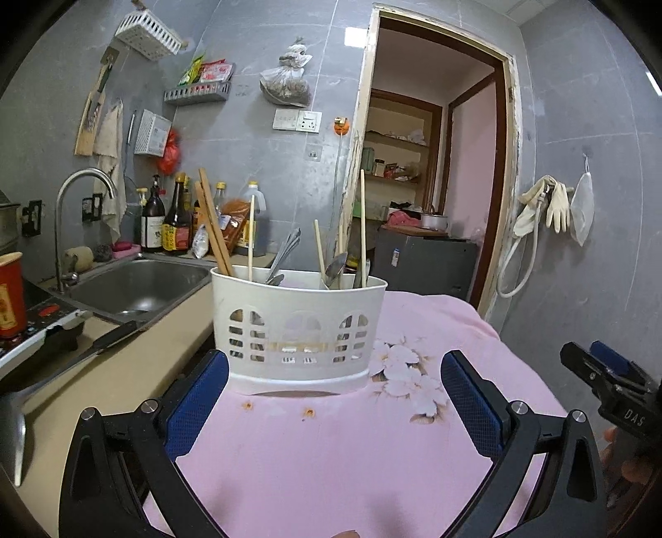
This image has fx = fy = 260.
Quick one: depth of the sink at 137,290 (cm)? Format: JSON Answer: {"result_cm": 60.6}
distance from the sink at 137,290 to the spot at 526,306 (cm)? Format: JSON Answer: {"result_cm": 145.9}
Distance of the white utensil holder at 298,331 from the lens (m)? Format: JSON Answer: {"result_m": 0.236}
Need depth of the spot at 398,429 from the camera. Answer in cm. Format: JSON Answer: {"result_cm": 22.0}
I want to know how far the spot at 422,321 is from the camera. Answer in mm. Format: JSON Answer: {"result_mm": 495}
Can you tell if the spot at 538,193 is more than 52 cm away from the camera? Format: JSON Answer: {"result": true}
